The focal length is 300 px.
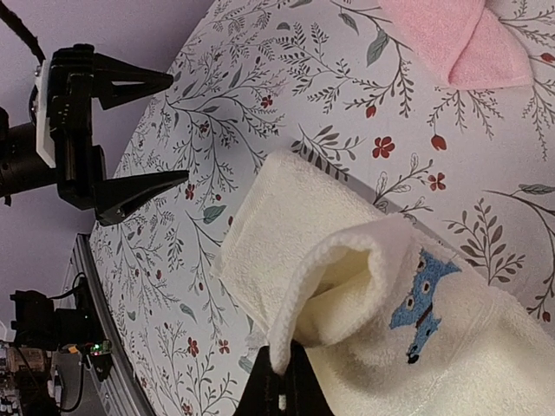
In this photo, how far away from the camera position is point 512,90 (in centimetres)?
14.2

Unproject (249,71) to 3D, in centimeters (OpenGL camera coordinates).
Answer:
(-3.2, 14.6, -29.8)

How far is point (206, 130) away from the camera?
1.044 ft

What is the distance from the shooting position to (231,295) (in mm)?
229

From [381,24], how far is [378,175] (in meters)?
0.14

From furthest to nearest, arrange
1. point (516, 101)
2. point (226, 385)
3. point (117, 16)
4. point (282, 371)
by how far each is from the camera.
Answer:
point (117, 16), point (226, 385), point (516, 101), point (282, 371)

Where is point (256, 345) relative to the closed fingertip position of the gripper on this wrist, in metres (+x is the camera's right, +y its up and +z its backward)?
(-0.020, -0.060, -0.127)

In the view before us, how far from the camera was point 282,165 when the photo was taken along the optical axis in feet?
0.72

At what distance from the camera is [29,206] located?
0.45m

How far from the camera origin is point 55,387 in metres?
0.59

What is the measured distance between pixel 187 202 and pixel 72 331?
0.32 m

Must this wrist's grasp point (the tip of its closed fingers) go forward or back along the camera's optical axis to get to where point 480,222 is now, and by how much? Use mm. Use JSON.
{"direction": "forward", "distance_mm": 52}

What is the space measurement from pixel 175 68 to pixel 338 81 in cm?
30.6

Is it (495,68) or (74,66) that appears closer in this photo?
(74,66)

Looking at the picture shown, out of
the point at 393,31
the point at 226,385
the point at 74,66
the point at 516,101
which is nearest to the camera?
the point at 74,66

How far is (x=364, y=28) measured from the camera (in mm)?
220

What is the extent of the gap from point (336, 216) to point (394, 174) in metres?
0.05

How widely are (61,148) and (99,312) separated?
340 mm

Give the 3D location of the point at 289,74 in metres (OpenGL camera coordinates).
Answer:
(0.010, 0.124, -0.261)

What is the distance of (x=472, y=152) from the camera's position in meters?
0.15

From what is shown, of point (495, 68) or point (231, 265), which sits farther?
point (231, 265)

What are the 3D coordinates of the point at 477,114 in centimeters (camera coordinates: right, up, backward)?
(12.8, 5.9, -15.6)

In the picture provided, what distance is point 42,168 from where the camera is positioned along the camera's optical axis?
0.584 ft

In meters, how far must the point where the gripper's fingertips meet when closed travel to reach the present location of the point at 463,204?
0.14

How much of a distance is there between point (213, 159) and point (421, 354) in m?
0.26

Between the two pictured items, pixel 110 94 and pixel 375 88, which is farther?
pixel 110 94

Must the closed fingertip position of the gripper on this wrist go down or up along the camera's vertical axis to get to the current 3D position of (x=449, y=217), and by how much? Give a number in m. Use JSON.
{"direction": "up", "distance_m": 0.045}
